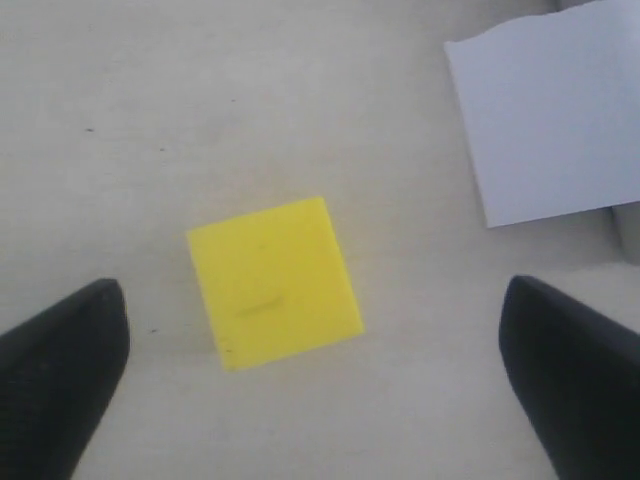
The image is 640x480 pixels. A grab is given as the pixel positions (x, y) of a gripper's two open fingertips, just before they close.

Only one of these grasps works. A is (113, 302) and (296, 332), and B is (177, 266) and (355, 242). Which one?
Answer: B

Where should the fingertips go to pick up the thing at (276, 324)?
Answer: [[191, 308], [358, 259]]

